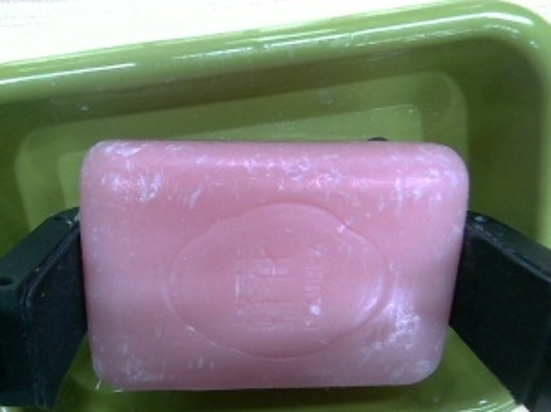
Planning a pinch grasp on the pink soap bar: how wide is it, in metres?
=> Probably around 0.046 m.
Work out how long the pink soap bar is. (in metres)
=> About 0.069 m.
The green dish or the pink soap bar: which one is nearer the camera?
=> Going with the pink soap bar.
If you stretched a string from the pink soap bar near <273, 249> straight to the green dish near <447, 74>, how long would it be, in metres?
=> roughly 0.063 m
